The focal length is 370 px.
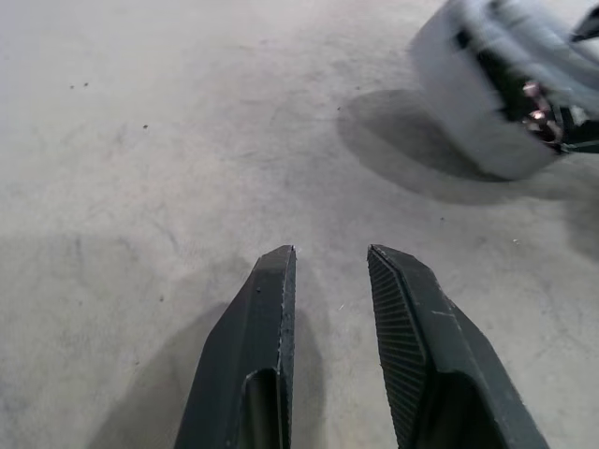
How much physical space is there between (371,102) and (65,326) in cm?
16.8

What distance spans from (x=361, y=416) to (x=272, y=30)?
0.774 ft

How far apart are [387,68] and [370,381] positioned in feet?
0.634

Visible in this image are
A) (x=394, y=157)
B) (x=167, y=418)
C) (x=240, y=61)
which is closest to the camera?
(x=167, y=418)

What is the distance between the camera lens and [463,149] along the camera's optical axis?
0.158m

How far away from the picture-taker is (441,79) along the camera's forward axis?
0.153m

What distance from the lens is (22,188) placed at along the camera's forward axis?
128mm

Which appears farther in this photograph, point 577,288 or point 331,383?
point 577,288

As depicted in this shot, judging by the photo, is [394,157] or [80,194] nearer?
[80,194]

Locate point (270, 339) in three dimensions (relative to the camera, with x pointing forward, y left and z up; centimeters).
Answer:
(6.2, 0.5, -1.9)

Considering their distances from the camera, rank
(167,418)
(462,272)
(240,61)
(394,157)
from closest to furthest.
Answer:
(167,418) → (462,272) → (394,157) → (240,61)

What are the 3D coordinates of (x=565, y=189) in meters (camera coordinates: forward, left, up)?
(0.159, -0.116, 0.016)

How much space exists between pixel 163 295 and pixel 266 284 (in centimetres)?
4.8

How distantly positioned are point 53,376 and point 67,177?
0.075 m

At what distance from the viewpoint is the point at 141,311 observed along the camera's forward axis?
4.05 inches

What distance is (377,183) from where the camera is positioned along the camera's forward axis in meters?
0.151

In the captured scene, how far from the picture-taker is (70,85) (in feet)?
0.564

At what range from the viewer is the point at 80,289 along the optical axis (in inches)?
4.14

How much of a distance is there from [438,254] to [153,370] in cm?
9.6

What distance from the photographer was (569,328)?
4.52 inches

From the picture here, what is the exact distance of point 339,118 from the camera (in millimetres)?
182

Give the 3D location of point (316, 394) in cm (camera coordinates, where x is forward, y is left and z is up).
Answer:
(9.2, -0.4, -4.2)

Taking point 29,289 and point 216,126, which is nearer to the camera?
point 29,289
